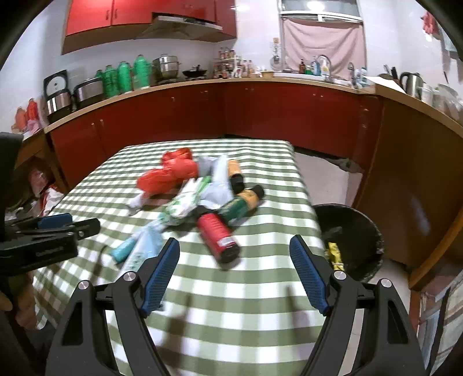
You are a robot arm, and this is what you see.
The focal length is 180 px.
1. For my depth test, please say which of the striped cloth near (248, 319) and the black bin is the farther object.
the black bin
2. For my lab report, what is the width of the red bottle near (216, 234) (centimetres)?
about 2.5 cm
